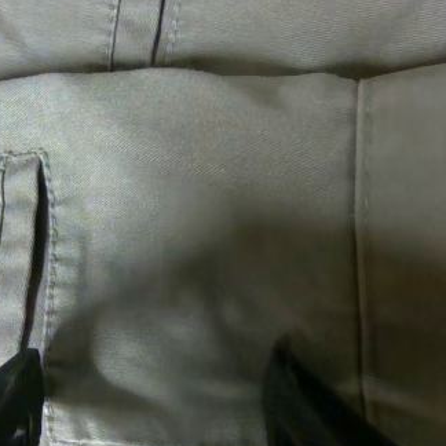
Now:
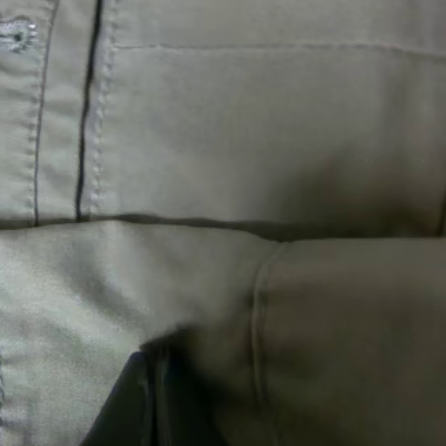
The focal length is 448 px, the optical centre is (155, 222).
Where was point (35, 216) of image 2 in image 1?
[105, 62]
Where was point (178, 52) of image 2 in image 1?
out of view
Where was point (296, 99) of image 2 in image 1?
out of view
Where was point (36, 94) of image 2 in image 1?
out of view
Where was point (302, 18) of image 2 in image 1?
out of view
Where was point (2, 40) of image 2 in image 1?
out of view
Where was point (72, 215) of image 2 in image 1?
[143, 59]
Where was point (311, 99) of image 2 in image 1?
out of view
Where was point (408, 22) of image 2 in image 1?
out of view
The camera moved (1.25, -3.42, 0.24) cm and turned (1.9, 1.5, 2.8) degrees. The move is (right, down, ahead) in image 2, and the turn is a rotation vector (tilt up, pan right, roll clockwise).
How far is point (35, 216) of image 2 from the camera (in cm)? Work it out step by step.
Match in image 1: (105, 62)
Lens distortion: small
Without the rotation = (105, 62) rotated by (-1.9, -1.5, -2.8) degrees = (86, 81)
Shift in y = 81 - 216 = -135 px
Pixels from centre = 81 - 222 = -141 px
Depth = (focal length · move down - pixels from centre · move ahead) / shift = (448 · (-3.42) - (-141) · 0.24) / (-135) = (-1532.16 - (-33.84)) / (-135) = -1498.32 / (-135) = 11.1 cm
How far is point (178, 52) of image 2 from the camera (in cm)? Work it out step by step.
Match in image 1: out of view, so can't triangulate
Depth ≈ 10.5 cm
